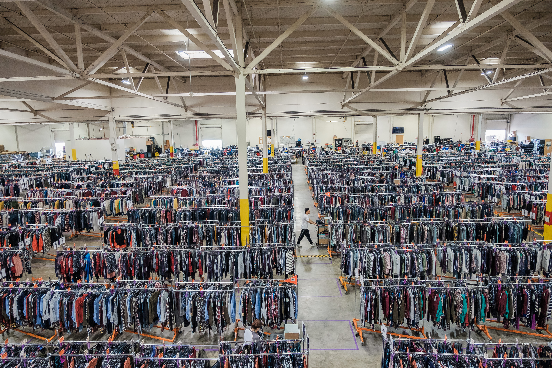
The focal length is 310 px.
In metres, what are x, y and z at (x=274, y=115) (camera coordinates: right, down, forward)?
(-0.15, -5.47, 24.80)

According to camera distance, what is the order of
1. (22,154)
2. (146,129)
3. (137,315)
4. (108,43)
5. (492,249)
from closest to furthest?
(137,315), (492,249), (108,43), (22,154), (146,129)

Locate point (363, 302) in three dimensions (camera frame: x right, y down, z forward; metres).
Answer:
(1.77, 2.39, 6.28)

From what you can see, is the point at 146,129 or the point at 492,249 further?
the point at 146,129

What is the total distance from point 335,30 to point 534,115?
38038 millimetres

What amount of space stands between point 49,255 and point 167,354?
8.99 m

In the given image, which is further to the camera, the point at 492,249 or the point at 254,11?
the point at 254,11

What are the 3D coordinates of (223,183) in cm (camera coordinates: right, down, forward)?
(-267, -3, 1599)

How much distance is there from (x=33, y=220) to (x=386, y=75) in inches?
572

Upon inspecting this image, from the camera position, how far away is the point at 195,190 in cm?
1445

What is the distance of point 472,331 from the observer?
6.77 metres

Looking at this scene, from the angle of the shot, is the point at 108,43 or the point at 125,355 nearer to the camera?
the point at 125,355

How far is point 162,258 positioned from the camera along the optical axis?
7867mm

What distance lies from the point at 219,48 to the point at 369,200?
29.8ft

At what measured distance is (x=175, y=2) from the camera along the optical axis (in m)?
9.52

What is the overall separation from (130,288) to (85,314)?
1.00 metres

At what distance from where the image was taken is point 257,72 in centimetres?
1004

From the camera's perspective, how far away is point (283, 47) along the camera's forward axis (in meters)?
15.7

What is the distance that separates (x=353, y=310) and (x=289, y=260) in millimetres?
1949

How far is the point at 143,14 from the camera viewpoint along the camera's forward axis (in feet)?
34.8

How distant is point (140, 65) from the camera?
19.4 metres

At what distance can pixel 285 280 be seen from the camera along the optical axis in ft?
20.8

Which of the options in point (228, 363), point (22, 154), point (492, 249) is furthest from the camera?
point (22, 154)
